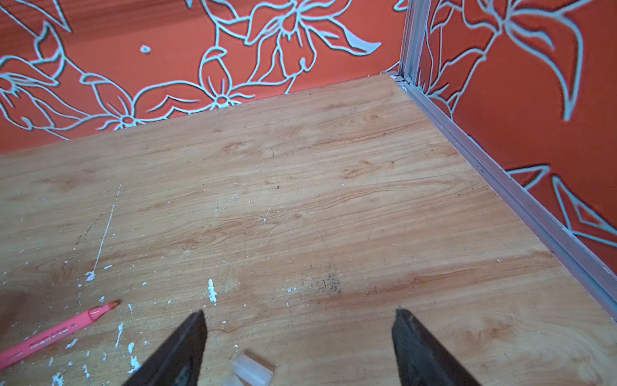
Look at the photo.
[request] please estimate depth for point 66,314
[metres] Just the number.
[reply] 0.289
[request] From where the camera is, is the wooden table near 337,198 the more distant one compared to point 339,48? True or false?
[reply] False
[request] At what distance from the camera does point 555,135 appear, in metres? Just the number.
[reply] 0.331
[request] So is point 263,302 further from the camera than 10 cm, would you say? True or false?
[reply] True
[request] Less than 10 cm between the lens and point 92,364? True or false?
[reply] False
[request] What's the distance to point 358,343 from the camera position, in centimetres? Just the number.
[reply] 24.1
